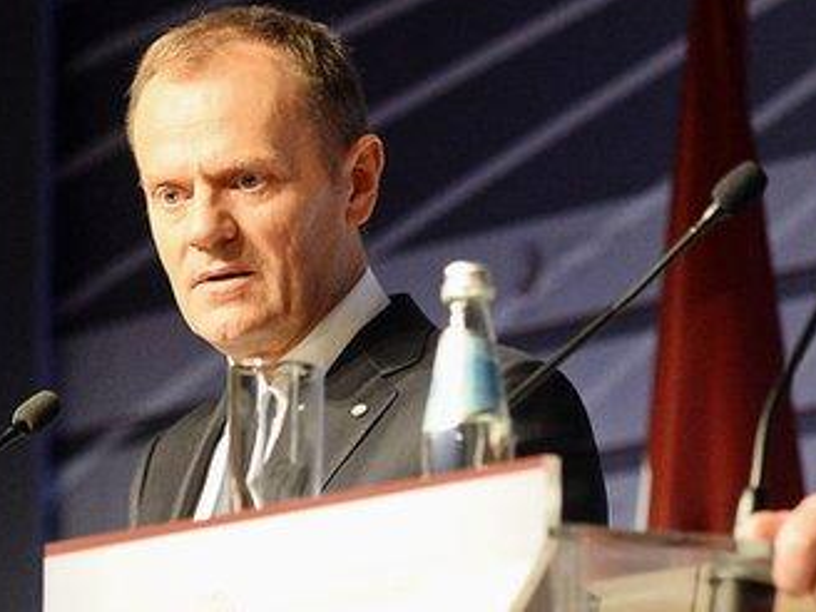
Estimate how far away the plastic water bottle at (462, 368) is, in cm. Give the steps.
Edges: (468, 260), (468, 469)
True span ≈ 19.8 cm
Span in the image = 469 - 260 = 209 px
Focal length ≈ 6020 px
Depth = focal length × true span / span in the image = 6020 × 19.8 / 209 = 570.3 cm
